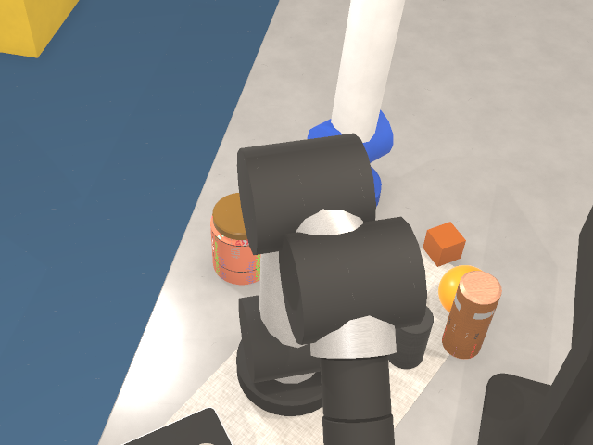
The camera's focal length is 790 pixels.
Depth of the cube @ (444, 244) from the viewer?
(1) 0.625 m
(2) 1.171 m
(3) 0.334 m
2
Next, the distance between the cube @ (444, 244) and the can @ (471, 314).
(1) 0.293 m
(2) 0.182 m
2
How much distance separates the camera from the can @ (471, 314)?
(1) 1.010 m
(2) 0.606 m
(3) 0.364 m
(4) 1.683 m
1
depth of the point at (508, 407)
(1) 1.032 m
(2) 1.530 m
(3) 0.696 m
1
the depth at the point at (449, 292)?
(1) 0.246 m
(2) 0.519 m
(3) 1.097 m
3
Tell me the distance from the viewpoint to the point at (394, 357).
(1) 0.582 m
(2) 0.318 m
(3) 1.063 m
(4) 0.174 m
3
Say how far the point at (293, 389) is from the point at (394, 357).
(1) 0.478 m
(2) 0.852 m
(3) 0.268 m
(4) 0.150 m
4
